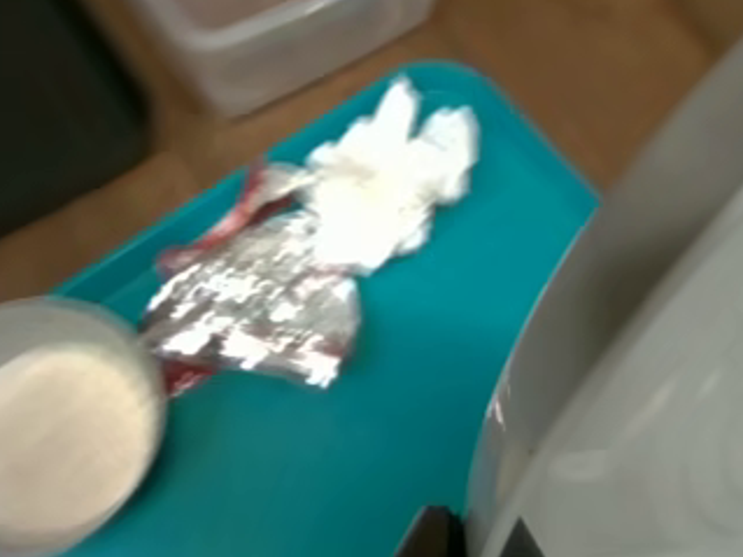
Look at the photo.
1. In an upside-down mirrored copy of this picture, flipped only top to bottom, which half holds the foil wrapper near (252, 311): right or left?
left
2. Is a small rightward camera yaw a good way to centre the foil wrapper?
no
